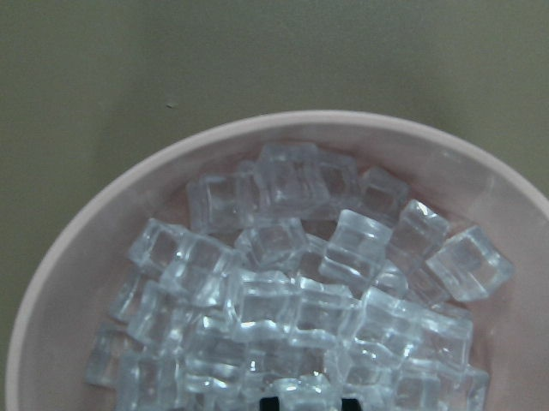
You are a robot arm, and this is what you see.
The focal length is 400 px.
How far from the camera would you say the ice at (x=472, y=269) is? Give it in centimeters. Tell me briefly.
The camera is separated from the ice at (x=472, y=269) by 16.4cm.
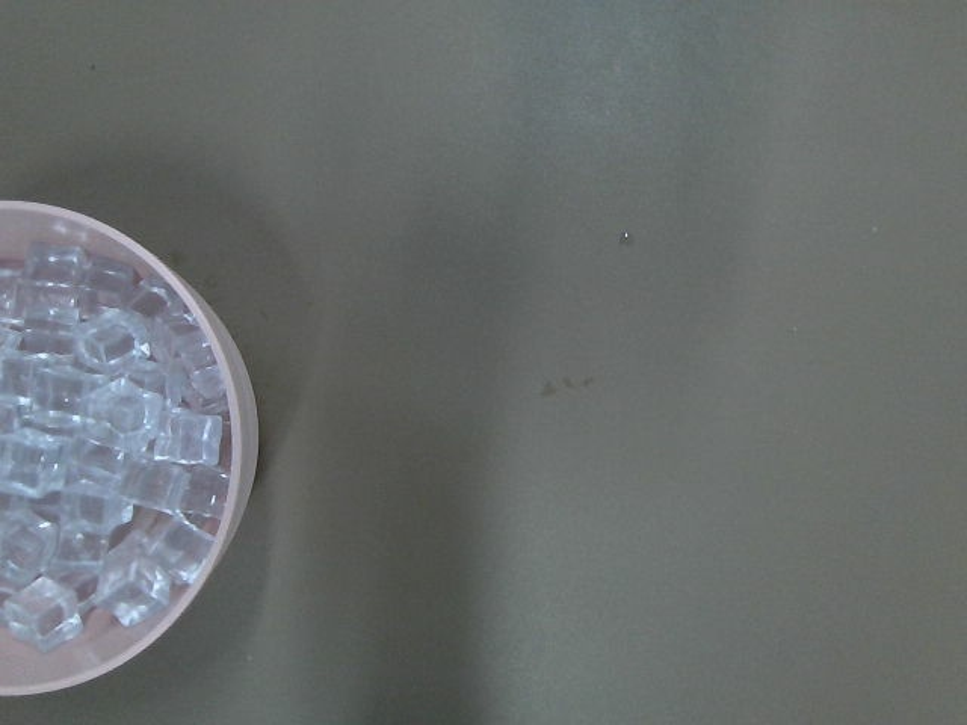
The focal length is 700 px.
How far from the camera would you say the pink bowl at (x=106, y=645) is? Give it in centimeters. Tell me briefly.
The camera is separated from the pink bowl at (x=106, y=645) by 30.1cm.
